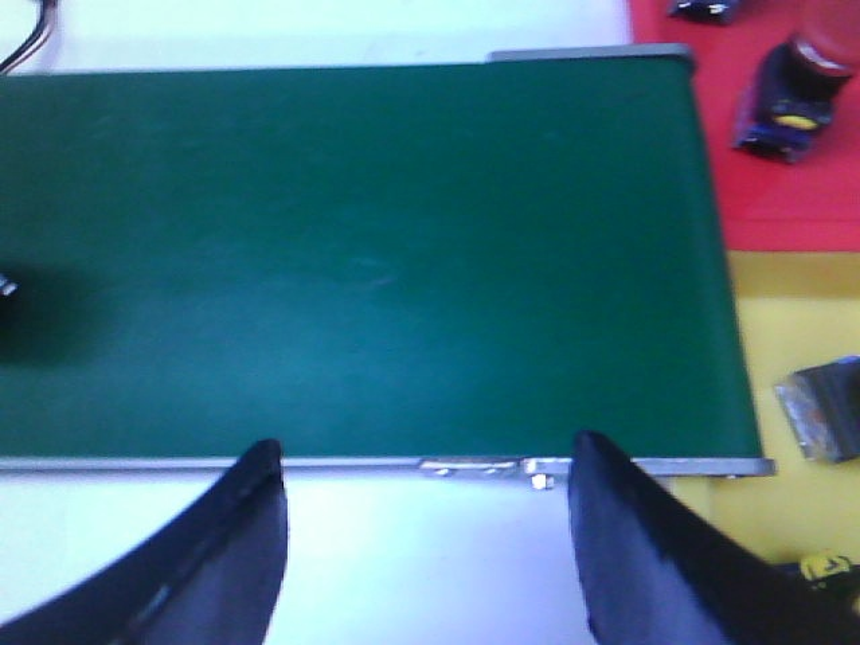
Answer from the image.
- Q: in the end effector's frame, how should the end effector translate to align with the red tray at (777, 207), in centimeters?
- Move the gripper 15.7 centimeters right and 0.6 centimeters up.
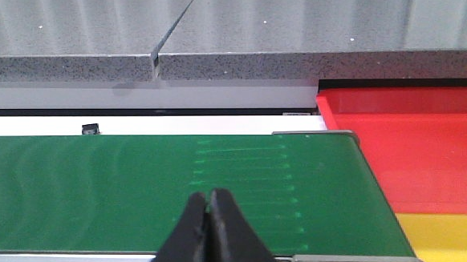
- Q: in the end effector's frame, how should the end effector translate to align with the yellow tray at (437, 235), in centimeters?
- Move the gripper 18.3 centimeters right and 13.6 centimeters down.
